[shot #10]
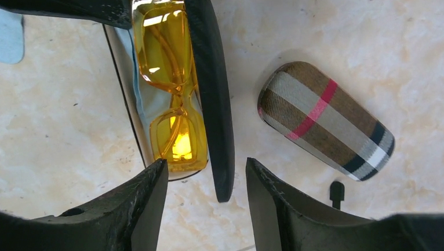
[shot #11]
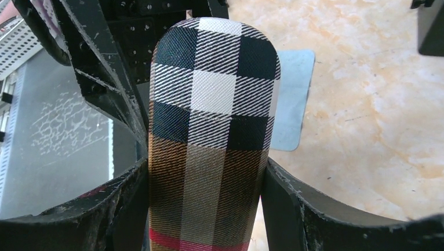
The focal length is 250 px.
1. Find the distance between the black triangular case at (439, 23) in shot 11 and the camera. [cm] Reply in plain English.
Looking through the camera, the black triangular case at (439, 23) in shot 11 is about 23.4 cm away.
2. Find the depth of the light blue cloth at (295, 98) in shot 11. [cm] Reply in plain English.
The photo places the light blue cloth at (295, 98) in shot 11 at a depth of 31.9 cm.
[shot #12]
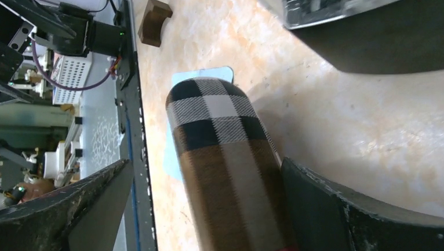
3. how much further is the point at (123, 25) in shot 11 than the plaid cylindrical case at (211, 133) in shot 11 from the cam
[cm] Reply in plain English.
Taking the plaid cylindrical case at (211, 133) in shot 11 as the reference, the point at (123, 25) in shot 11 is farther away by 5.8 cm.
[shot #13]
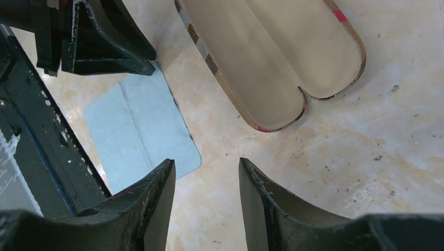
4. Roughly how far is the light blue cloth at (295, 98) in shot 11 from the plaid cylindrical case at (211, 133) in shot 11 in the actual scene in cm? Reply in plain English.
As the crow flies, the light blue cloth at (295, 98) in shot 11 to the plaid cylindrical case at (211, 133) in shot 11 is 23.3 cm.
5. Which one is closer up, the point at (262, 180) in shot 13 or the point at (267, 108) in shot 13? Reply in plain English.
From the camera's viewpoint, the closer of the point at (262, 180) in shot 13 and the point at (267, 108) in shot 13 is the point at (262, 180) in shot 13.
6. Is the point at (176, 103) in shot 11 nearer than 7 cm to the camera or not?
No.
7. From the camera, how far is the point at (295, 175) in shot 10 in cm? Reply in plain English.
Relative to the camera, the point at (295, 175) in shot 10 sits at a depth of 28.1 cm.
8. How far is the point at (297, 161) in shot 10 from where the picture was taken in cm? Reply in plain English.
The depth of the point at (297, 161) in shot 10 is 27.3 cm.
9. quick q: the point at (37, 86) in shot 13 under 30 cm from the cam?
No.
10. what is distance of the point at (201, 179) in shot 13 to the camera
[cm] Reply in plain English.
Along the camera's viewing axis, the point at (201, 179) in shot 13 is 26.5 cm out.
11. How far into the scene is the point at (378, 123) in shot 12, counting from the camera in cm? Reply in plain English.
The point at (378, 123) in shot 12 appears at a camera distance of 14.5 cm.
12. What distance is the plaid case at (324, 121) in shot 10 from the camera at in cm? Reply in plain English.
The estimated depth of the plaid case at (324, 121) in shot 10 from the camera is 21.4 cm.
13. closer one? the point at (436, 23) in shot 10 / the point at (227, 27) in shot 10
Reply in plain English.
Checking the point at (436, 23) in shot 10 against the point at (227, 27) in shot 10, the one with less depth is the point at (227, 27) in shot 10.
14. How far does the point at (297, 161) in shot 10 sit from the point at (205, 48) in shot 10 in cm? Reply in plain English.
In the real scene, the point at (205, 48) in shot 10 and the point at (297, 161) in shot 10 are separated by 17.9 cm, point to point.
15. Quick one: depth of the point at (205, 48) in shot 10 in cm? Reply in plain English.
From where the picture was taken, the point at (205, 48) in shot 10 is about 14.2 cm away.
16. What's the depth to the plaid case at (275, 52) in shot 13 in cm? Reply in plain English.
In camera coordinates, the plaid case at (275, 52) in shot 13 has a depth of 23.6 cm.
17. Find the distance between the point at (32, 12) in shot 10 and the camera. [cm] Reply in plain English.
The camera is separated from the point at (32, 12) in shot 10 by 12.4 cm.
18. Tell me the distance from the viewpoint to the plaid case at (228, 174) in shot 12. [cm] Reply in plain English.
The camera sees the plaid case at (228, 174) in shot 12 at a depth of 13.2 cm.
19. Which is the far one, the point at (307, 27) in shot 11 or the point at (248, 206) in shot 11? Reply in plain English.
Out of the point at (307, 27) in shot 11 and the point at (248, 206) in shot 11, the one further from the camera is the point at (307, 27) in shot 11.
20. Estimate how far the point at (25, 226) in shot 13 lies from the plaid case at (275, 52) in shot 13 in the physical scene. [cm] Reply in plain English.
In the real scene, the plaid case at (275, 52) in shot 13 and the point at (25, 226) in shot 13 are separated by 23.3 cm, point to point.
